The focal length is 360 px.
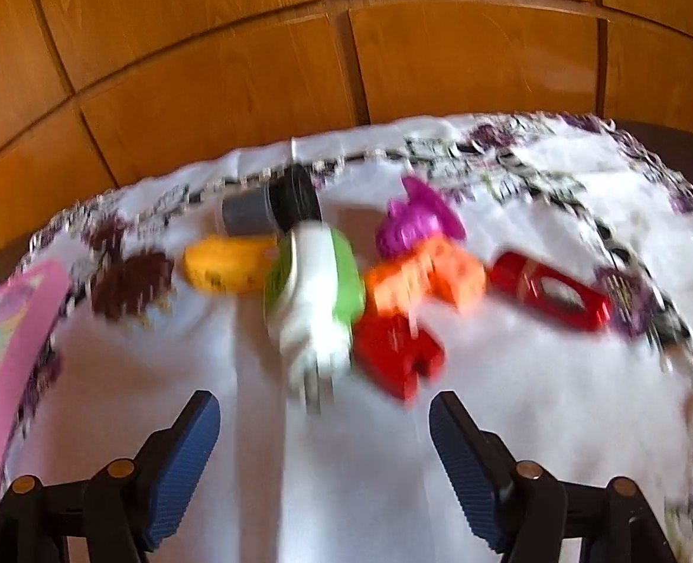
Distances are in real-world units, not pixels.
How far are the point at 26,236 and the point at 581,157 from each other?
832mm

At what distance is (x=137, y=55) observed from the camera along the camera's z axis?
1.136ft

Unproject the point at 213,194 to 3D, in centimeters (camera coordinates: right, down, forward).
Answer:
(-12.8, -8.6, 33.1)

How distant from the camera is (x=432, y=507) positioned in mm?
117

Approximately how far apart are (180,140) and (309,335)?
1.398 feet

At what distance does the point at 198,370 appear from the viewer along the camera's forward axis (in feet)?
0.589

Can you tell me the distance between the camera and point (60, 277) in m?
0.254

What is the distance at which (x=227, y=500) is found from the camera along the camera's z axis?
0.125 m

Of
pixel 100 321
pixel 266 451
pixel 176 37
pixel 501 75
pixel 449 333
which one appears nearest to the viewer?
pixel 266 451

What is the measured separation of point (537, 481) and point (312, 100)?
465 mm

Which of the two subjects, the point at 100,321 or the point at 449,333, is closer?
the point at 449,333

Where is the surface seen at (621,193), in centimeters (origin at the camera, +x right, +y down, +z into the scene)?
(24.3, -8.0, 24.5)

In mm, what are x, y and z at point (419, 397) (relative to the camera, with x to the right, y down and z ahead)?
(33, 52, 155)

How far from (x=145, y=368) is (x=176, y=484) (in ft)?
0.450

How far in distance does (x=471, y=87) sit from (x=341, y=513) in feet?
1.615

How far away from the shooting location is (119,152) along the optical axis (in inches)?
17.11

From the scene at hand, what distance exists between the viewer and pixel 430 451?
13.5cm

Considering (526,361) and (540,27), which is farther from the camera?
(540,27)

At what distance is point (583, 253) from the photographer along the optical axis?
201 mm

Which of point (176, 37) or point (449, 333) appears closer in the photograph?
point (449, 333)

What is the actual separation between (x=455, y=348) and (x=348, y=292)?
6.1 cm

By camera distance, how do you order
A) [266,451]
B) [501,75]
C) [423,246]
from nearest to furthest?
[266,451]
[423,246]
[501,75]

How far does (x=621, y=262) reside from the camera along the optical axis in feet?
0.628
